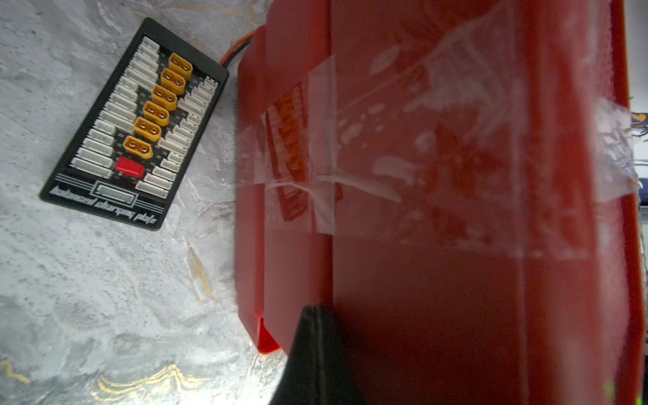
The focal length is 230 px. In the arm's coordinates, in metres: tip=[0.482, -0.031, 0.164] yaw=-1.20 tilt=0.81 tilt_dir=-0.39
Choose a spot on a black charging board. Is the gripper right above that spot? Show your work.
Black charging board: at (136, 126)
Spot straight below the gripper: (300, 307)
Gap right in the image ≈ -0.071 m
Gap up in the image ≈ 0.102 m
Image right, in the arm's axes = (cos(yaw), sin(yaw)) = (cos(-1.20), sin(-1.20)) = (0.362, -0.932)
Image up, in the arm's axes = (-sin(yaw), cos(yaw)) = (0.932, 0.362)
Move = gap right * image right + gap up * image up = -0.071 * (0.362, -0.932) + 0.102 * (0.932, 0.362) = (0.069, 0.103) m
Target = tip + move = (0.482, -0.031) + (0.069, 0.103) = (0.551, 0.072) m
Distance to move = sqrt(0.069^2 + 0.103^2) = 0.124 m
Lined up (within 0.02 m)? 0.124 >= 0.02, so no
